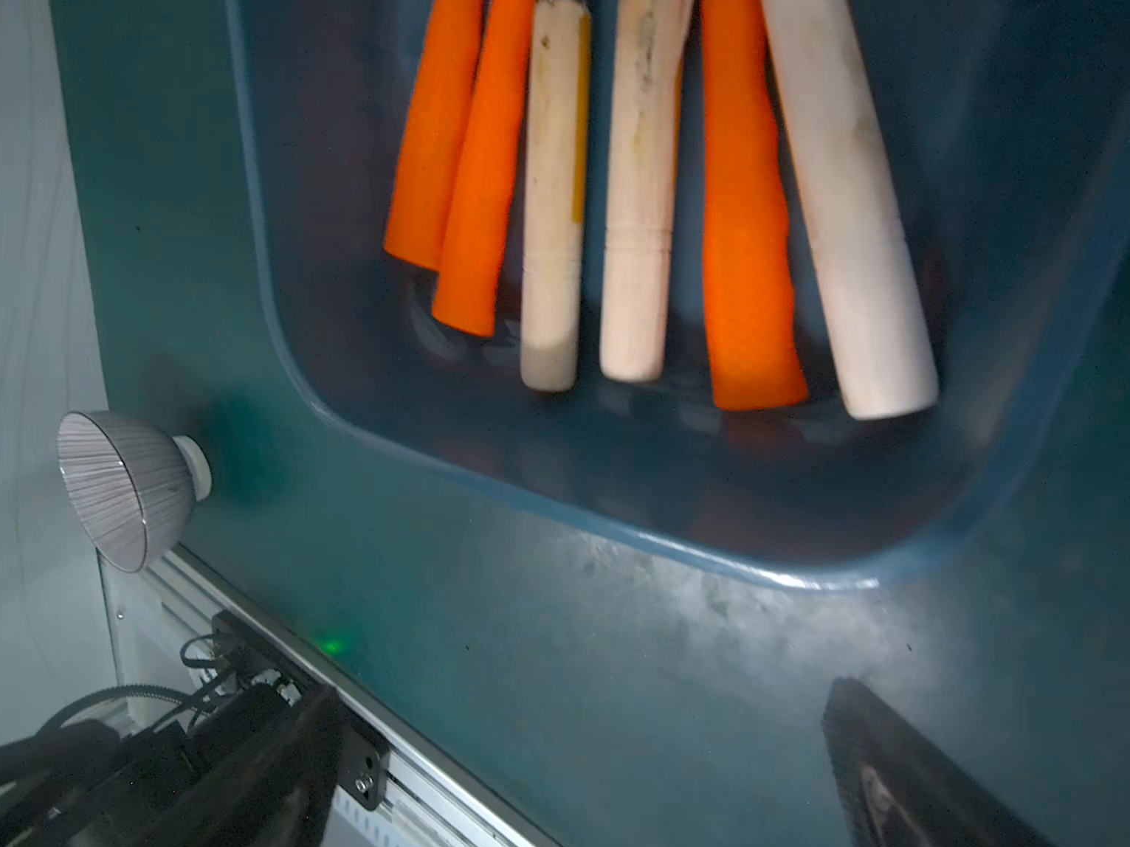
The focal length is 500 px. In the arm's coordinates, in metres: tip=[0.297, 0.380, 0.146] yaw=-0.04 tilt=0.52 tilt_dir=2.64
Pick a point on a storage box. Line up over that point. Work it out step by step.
Storage box: pixel (621, 524)
Where the gripper would land: (712, 498)
Offset right in the image ≈ -0.013 m
Offset up in the image ≈ 0.014 m (as if seen from straight overhead; perspective puts the point's pixel below the landing spot)
Image right, in the arm's axes = (cos(yaw), sin(yaw)) = (cos(-0.04), sin(-0.04)) = (0.999, -0.040)
Image up, in the arm's axes = (-sin(yaw), cos(yaw)) = (0.040, 0.999)
Move = offset right · image right + offset up · image up = -0.013 · (0.999, -0.040) + 0.014 · (0.040, 0.999) = (-0.012, 0.015) m
Goal = tip + move = (0.297, 0.380) + (-0.012, 0.015) = (0.285, 0.395) m
Length of the move = √((-0.012)² + 0.015²) = 0.019 m
Already lined up (within 0.02 m)? 0.019 < 0.02, so yes
